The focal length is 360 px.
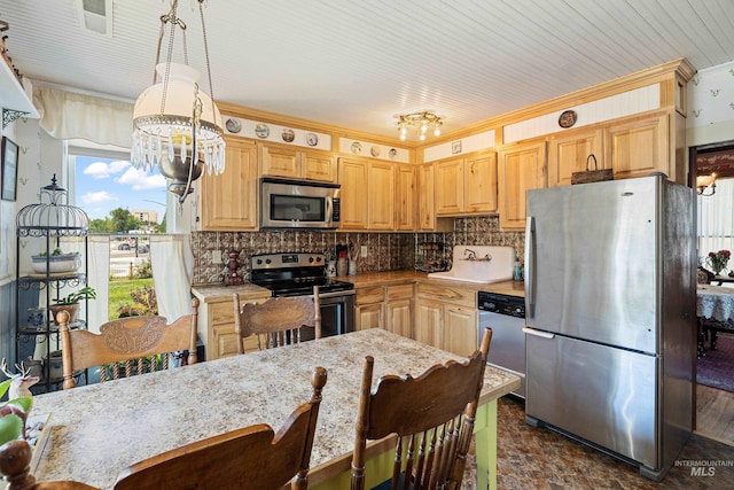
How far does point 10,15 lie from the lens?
5.93 ft

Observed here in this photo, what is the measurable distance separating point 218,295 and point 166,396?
1611 mm

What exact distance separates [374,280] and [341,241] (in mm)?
721

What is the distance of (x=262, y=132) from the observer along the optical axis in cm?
326

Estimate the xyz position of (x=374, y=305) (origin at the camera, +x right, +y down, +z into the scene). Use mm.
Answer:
(72, 590, 3500)

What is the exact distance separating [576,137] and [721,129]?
33.2 inches

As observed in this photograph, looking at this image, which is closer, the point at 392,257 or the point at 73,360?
the point at 73,360

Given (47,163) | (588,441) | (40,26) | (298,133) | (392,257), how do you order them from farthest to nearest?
1. (392,257)
2. (298,133)
3. (47,163)
4. (588,441)
5. (40,26)

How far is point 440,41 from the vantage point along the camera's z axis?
2090 mm

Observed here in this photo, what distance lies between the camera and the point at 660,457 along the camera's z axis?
6.47 ft

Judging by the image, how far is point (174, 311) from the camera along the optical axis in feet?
10.0

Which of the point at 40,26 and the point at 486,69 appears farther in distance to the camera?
the point at 486,69

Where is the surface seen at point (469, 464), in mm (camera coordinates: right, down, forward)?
(606, 1293, 2129)

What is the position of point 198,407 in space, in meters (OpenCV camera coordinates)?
(-0.50, 0.49, 1.07)

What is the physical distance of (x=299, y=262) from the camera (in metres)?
3.66

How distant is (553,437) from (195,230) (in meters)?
3.11

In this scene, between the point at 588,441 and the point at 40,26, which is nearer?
the point at 40,26

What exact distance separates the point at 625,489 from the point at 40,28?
395 centimetres

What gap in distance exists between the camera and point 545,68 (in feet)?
7.93

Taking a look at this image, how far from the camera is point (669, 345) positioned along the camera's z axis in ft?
6.69

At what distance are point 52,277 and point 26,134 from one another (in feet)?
3.67

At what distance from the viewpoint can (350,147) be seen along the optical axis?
3.83 meters

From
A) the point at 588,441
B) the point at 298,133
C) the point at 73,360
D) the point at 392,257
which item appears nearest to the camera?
the point at 73,360
